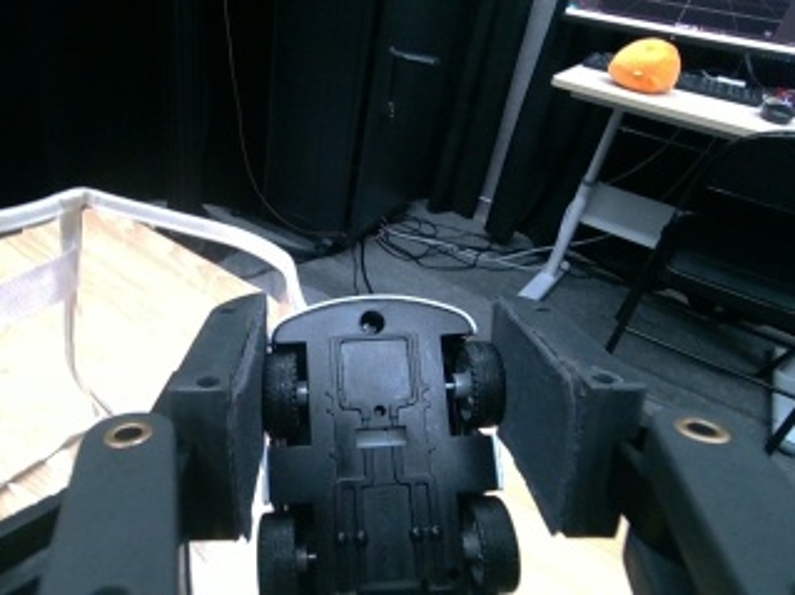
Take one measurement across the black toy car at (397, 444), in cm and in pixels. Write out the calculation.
Actual span ~ 3.8 cm
Edges: (268, 446), (493, 443)
Span in the image = sqrt((493 - 268)**2 + (446 - 443)**2) = 225 px
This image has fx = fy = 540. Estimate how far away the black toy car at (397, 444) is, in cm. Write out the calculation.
Distance from the camera = focal length * actual span / span in the image = 540 * 3.8 / 225 = 9.1 cm
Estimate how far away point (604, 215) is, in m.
1.753
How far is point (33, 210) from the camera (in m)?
0.294
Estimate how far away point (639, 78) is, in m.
1.264
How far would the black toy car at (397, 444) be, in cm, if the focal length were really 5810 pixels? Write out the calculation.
Distance from the camera = focal length * actual span / span in the image = 5810 * 3.8 / 225 = 98.1 cm
